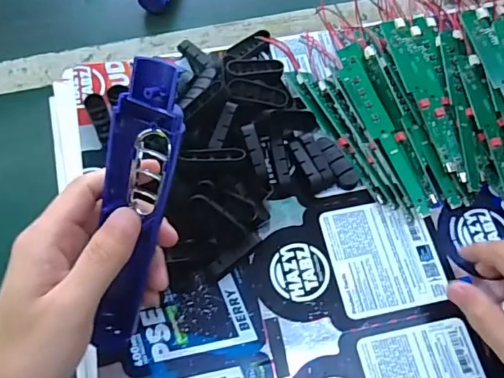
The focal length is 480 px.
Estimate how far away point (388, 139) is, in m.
0.392
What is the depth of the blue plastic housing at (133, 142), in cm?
27.5
